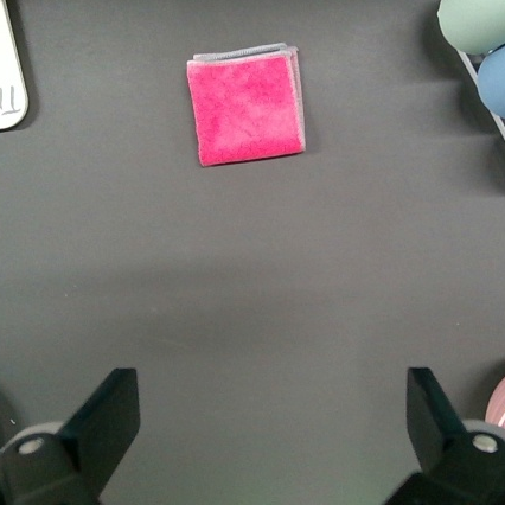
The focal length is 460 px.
The width of the pink cloth is 12.2 centimetres.
